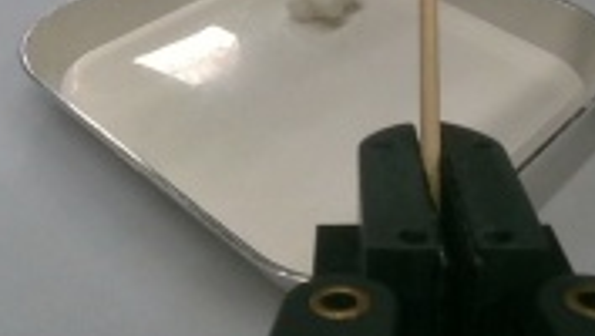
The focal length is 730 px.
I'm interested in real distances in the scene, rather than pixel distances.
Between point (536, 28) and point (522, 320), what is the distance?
201 millimetres

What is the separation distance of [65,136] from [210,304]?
0.08 m

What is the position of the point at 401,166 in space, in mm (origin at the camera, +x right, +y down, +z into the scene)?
(14, 0, 97)

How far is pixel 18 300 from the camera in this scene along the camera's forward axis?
0.18 meters

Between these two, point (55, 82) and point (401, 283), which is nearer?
point (401, 283)

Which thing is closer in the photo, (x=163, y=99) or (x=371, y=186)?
(x=371, y=186)

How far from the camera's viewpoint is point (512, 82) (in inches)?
9.46

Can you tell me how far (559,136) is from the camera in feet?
0.65

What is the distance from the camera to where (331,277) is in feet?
0.25

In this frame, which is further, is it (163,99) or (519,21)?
(519,21)

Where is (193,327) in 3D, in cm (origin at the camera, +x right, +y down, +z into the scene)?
(-2.4, 3.8, 17.6)

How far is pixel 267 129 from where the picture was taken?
0.736 feet

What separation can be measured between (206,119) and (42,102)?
5.3cm

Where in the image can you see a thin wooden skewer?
(428, 45)

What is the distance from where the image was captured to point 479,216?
0.08 m

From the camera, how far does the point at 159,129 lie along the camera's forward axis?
0.23 m

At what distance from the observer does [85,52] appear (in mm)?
248

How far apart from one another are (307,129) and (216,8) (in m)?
0.07
